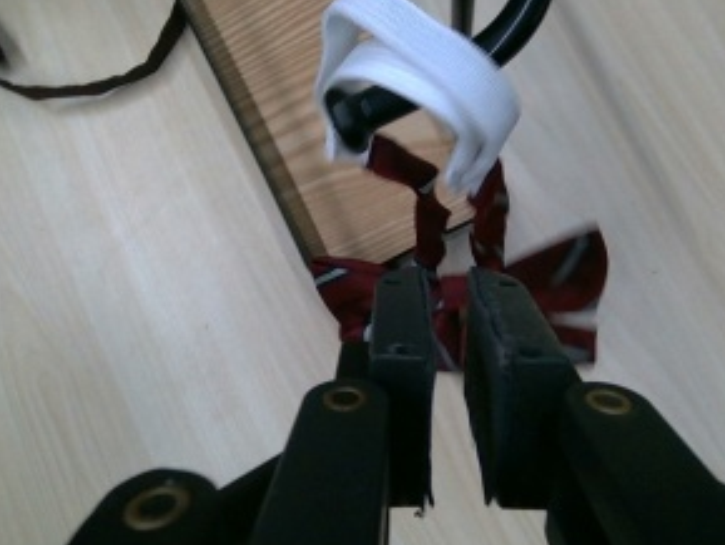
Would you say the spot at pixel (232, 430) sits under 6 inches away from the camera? no
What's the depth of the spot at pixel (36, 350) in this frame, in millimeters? 304
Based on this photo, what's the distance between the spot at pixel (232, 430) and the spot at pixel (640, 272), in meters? 0.230
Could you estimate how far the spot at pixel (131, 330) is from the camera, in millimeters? 300
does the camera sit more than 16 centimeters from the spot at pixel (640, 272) yes
